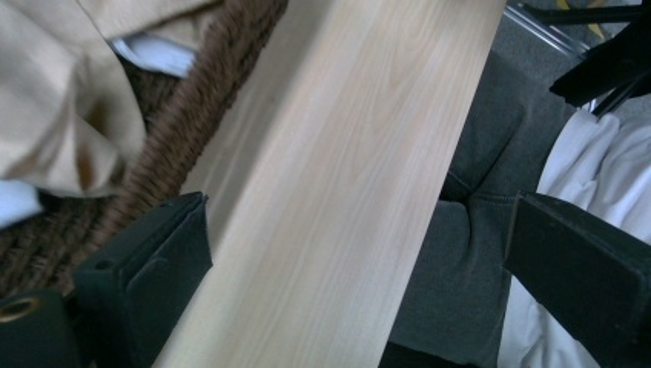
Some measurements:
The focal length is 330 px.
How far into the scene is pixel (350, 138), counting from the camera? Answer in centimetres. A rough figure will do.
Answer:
About 25 centimetres.
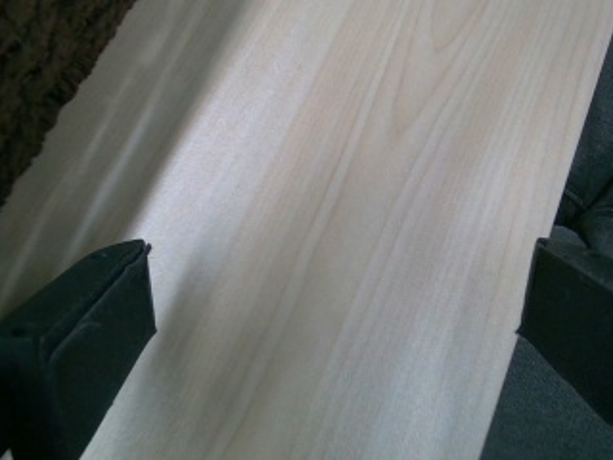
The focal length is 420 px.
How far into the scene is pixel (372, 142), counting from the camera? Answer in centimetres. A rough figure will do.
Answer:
About 15 centimetres.
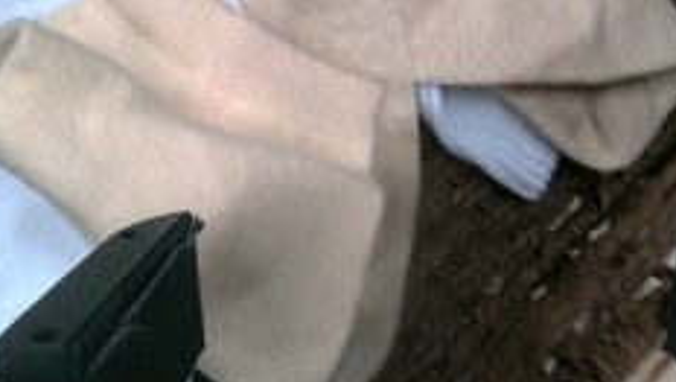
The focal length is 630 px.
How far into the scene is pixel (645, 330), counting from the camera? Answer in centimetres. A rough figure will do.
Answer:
About 13 centimetres.
